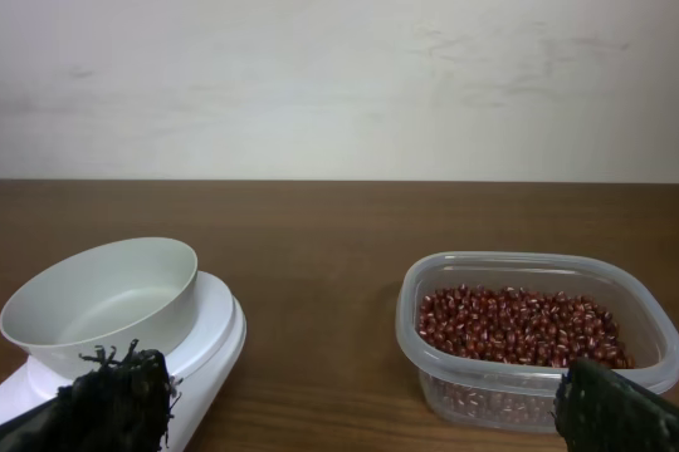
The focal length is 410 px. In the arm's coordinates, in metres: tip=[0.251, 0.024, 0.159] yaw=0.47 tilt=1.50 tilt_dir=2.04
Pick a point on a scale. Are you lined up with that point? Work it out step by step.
Scale: pixel (201, 359)
Going straight down, the gripper lands: below the image
Offset right in the image ≈ -0.125 m
Offset up in the image ≈ 0.135 m
Image right, in the arm's axes = (cos(yaw), sin(yaw)) = (cos(0.47), sin(0.47)) = (0.892, 0.453)
Image up, in the arm's axes = (-sin(yaw), cos(yaw)) = (-0.453, 0.892)
Move = offset right × image right + offset up × image up = -0.125 × (0.892, 0.453) + 0.135 × (-0.453, 0.892) = (-0.173, 0.064) m
New position = tip + move = (0.251, 0.024) + (-0.173, 0.064) = (0.078, 0.088) m
Distance to move = √((-0.173)² + 0.064²) = 0.184 m
Lined up (within 0.02 m)? 0.184 ≥ 0.02, so no
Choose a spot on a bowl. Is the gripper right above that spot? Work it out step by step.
Bowl: pixel (110, 299)
Going straight down, the gripper lands: below the image
Offset right in the image ≈ -0.219 m
Offset up in the image ≈ 0.192 m
Image right, in the arm's axes = (cos(yaw), sin(yaw)) = (cos(0.47), sin(0.47)) = (0.892, 0.453)
Image up, in the arm's axes = (-sin(yaw), cos(yaw)) = (-0.453, 0.892)
Move = offset right × image right + offset up × image up = -0.219 × (0.892, 0.453) + 0.192 × (-0.453, 0.892) = (-0.282, 0.072) m
New position = tip + move = (0.251, 0.024) + (-0.282, 0.072) = (-0.031, 0.096) m
Distance to move = √((-0.282)² + 0.072²) = 0.291 m
Lined up (within 0.02 m)? 0.291 ≥ 0.02, so no
